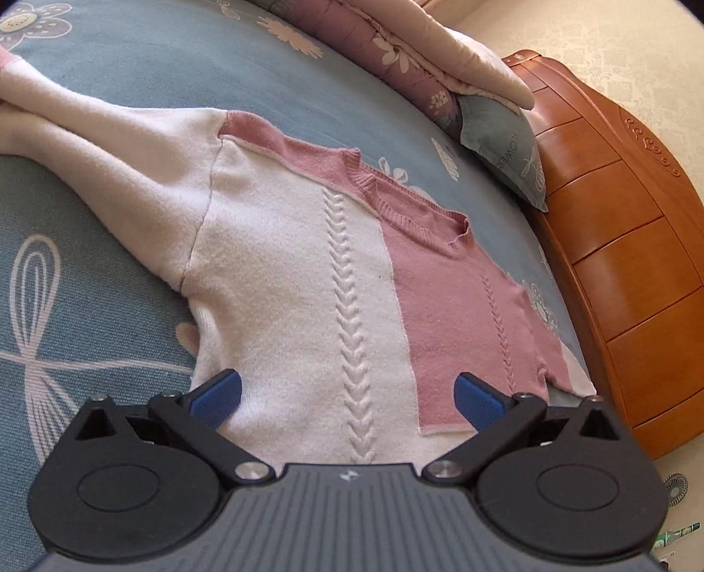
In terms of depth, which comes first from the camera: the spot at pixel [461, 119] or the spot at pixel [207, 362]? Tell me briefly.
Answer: That would be the spot at pixel [207, 362].
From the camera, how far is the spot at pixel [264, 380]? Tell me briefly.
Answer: The depth is 151 mm.
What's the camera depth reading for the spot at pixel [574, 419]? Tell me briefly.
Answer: Around 70 mm.
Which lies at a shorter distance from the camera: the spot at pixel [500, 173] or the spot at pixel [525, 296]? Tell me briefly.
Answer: Should be the spot at pixel [525, 296].
